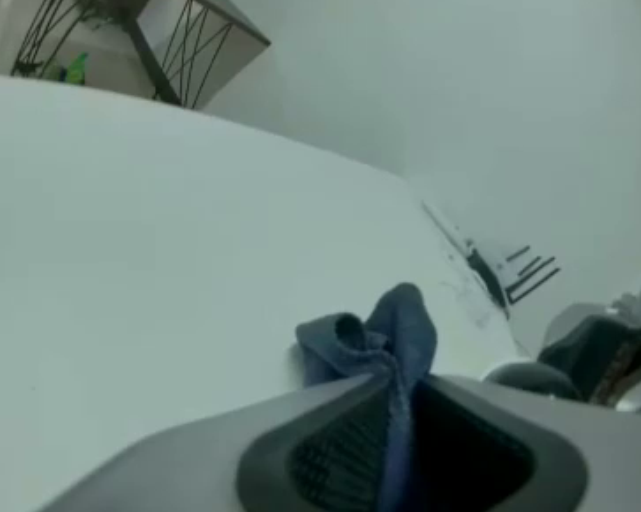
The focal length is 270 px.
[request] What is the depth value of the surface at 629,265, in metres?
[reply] About 0.598 m
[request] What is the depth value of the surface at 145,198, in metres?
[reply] About 0.148 m
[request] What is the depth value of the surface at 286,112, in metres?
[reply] About 1.129 m
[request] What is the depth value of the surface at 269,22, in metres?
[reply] About 1.065 m
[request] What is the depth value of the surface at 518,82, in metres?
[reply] About 0.683 m
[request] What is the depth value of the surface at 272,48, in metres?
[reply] About 1.088 m
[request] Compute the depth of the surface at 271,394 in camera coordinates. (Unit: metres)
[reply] About 0.127 m
